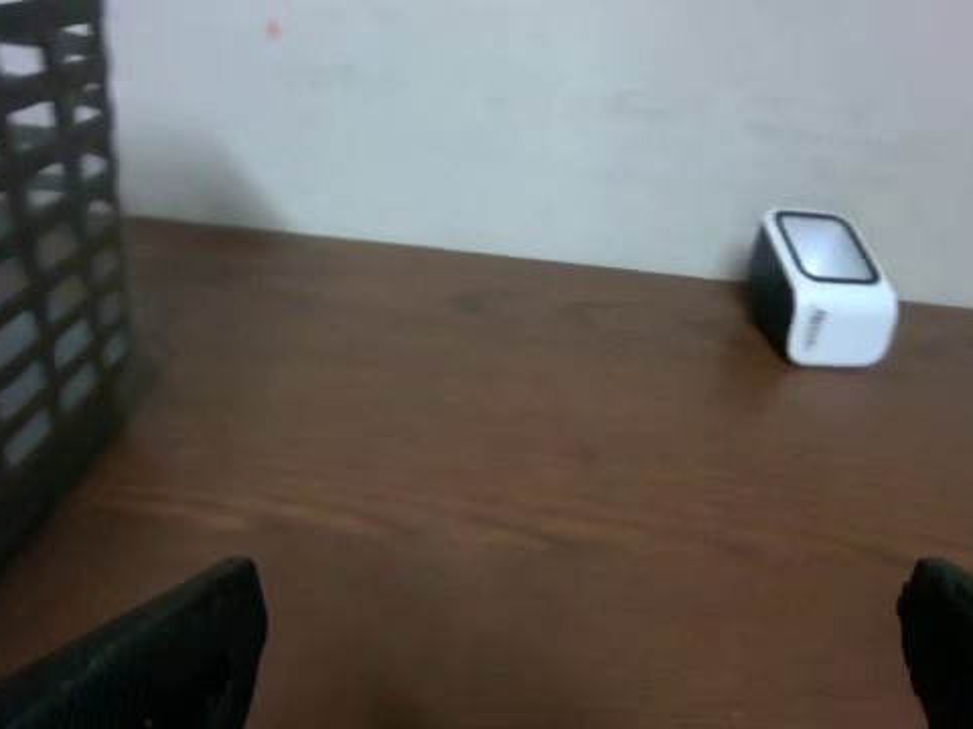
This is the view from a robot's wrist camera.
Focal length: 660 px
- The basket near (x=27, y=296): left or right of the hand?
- Should be left.
